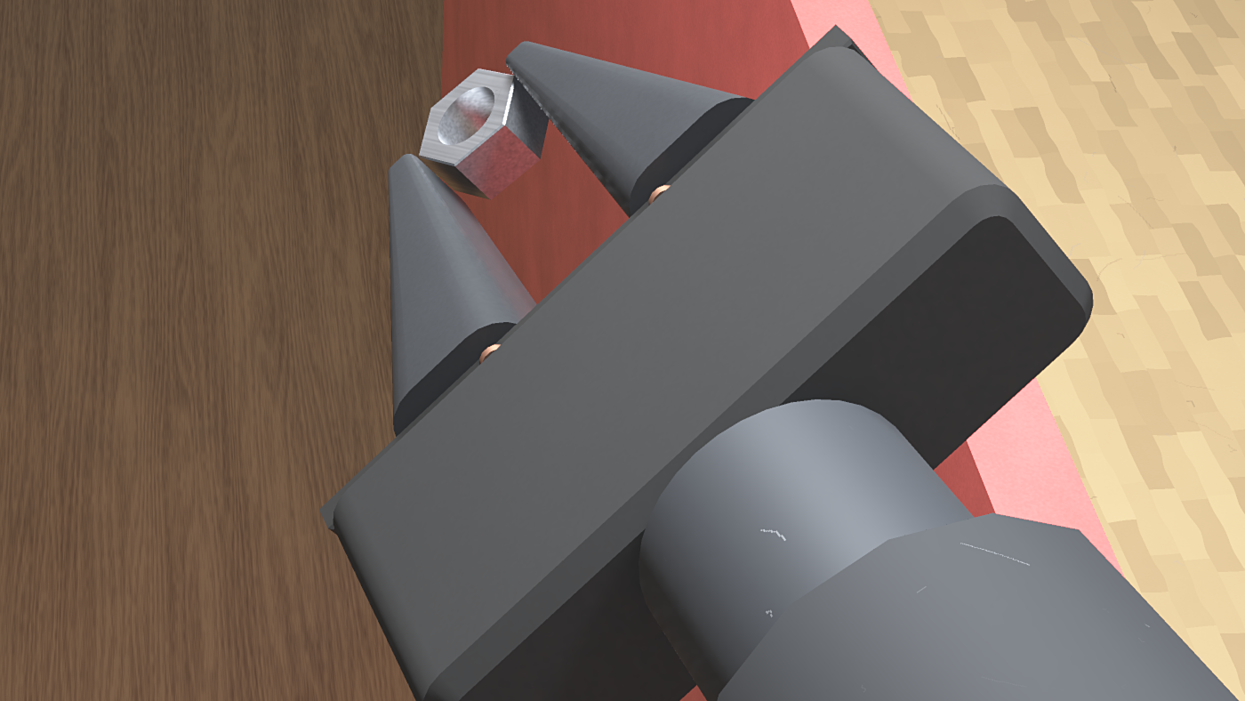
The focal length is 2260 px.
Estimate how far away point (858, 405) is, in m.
0.290
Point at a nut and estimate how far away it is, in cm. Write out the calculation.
Pixel: (484, 134)
Opposite edges: (437, 174), (530, 96)
Size in pixels = sqrt((530 - 437)^2 + (174 - 96)^2) = 121 px
Physical size: about 2.1 cm
Distance from the camera = focal length * physical size / size in pixels = 2260 * 2.1 / 121 = 39.2 cm
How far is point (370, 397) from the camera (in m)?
1.832
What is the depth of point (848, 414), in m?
0.286
